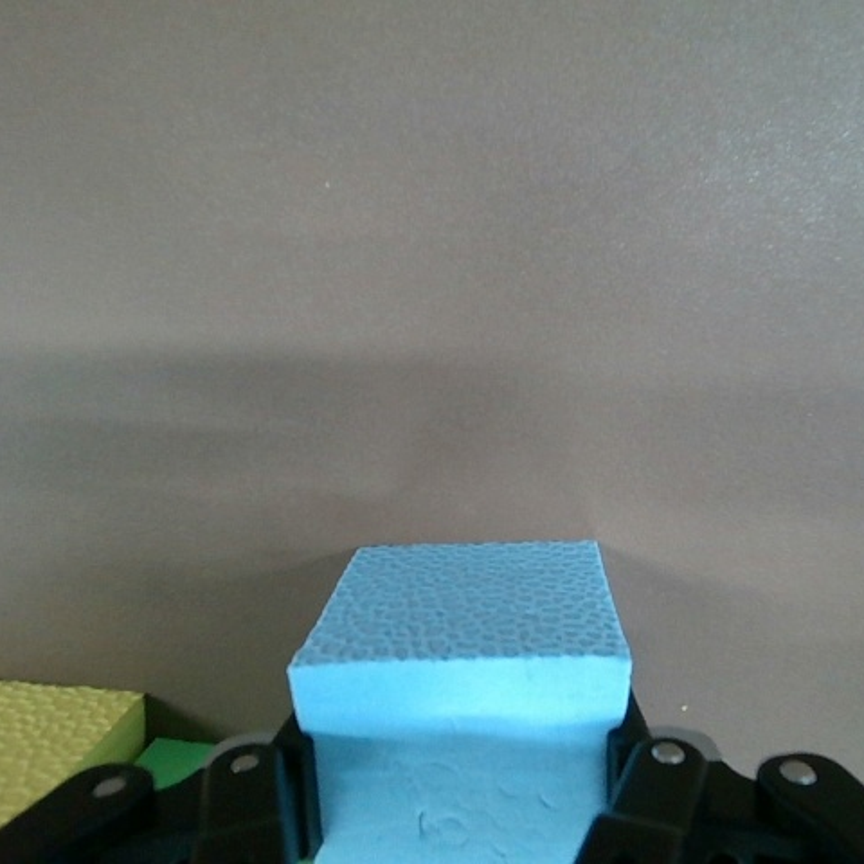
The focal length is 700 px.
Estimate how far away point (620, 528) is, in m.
0.173
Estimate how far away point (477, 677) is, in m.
0.120
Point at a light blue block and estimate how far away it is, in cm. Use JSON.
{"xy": [461, 674], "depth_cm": 12.0}
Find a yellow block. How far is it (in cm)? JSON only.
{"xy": [13, 738], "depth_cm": 17.3}
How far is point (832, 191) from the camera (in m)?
0.156
